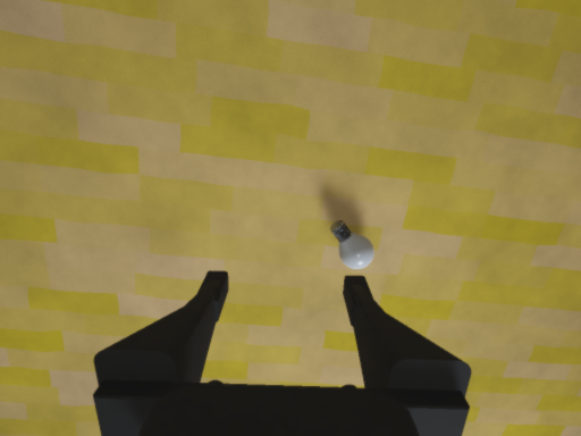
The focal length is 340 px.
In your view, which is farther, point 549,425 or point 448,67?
point 549,425

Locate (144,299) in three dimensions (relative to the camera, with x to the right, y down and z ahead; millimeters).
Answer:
(-118, 66, 274)

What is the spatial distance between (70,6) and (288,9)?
131mm

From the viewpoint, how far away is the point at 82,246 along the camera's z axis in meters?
0.255

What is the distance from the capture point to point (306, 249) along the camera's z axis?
26.8 centimetres

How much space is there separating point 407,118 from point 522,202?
11.8 centimetres

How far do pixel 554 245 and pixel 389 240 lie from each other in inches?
5.53

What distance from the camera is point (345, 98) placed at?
231 millimetres

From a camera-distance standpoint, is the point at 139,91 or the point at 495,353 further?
the point at 495,353

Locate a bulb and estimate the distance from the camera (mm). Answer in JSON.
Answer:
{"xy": [352, 246], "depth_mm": 245}

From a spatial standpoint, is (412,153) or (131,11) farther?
(412,153)

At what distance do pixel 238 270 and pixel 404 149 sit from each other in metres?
0.156

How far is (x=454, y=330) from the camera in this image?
30.5 centimetres

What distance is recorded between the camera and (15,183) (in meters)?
0.236

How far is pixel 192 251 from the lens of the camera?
262 millimetres

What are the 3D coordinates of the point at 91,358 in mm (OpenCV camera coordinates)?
(-170, 120, 290)

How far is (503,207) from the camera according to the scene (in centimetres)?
26.6

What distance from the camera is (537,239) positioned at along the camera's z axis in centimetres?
27.8
